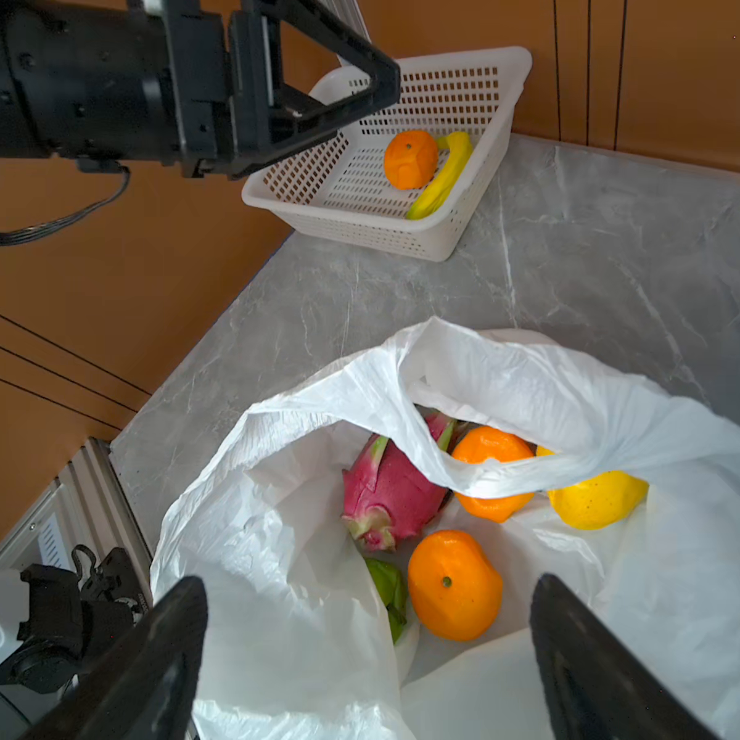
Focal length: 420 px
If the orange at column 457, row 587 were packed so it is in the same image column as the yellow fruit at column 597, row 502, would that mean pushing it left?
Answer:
No
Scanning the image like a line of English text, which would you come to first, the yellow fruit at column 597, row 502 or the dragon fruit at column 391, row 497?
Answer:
The dragon fruit
